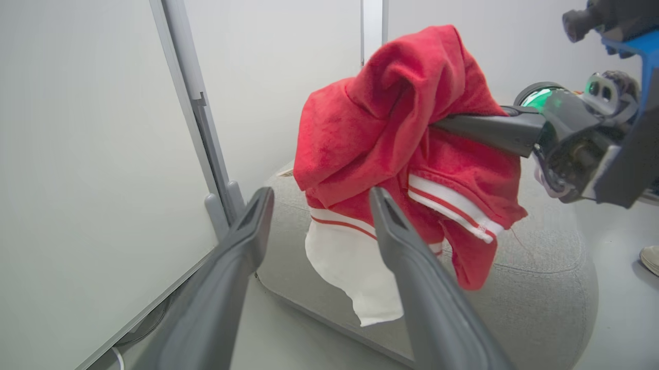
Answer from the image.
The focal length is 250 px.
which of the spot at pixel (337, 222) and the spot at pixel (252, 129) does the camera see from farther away The spot at pixel (252, 129).
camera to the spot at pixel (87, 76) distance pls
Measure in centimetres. About 42.0 centimetres.
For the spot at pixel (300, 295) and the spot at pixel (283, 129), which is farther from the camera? The spot at pixel (283, 129).
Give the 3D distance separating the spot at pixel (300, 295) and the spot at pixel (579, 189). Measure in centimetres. About 46.9 centimetres.
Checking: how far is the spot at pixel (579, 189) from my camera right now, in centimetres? About 13.4 centimetres.
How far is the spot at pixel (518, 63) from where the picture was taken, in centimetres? About 91.8 centimetres.
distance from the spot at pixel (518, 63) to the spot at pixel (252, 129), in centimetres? About 99.9 centimetres.
